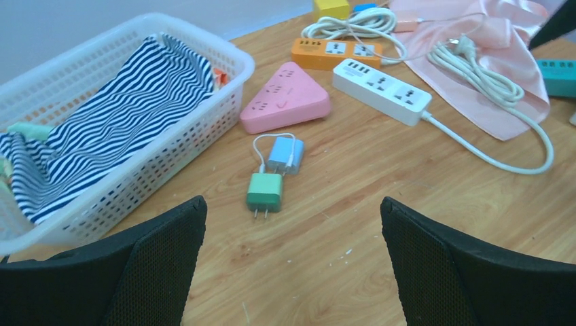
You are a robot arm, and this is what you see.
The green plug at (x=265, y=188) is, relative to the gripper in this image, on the left.
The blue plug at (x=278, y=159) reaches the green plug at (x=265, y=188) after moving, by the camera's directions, 2cm to the left, 4cm down and 2cm back.
